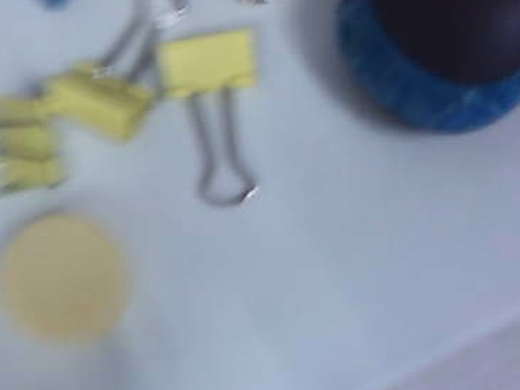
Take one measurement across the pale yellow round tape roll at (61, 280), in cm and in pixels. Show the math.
Actual size ≈ 3.3 cm
Opposite edges: (54, 340), (68, 213)
Apparent size = √((68 − 54)² + (340 − 213)²) = 128 px
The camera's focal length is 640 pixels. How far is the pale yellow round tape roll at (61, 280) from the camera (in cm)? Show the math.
Distance from the camera = focal length × actual size / apparent size = 640 × 3.3 / 128 = 16.5 cm
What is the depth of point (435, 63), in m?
0.16
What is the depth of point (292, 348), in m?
0.17
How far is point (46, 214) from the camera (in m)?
0.18
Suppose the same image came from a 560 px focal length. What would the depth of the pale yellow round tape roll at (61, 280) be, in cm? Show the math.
Distance from the camera = focal length × actual size / apparent size = 560 × 3.3 / 128 = 14.4 cm
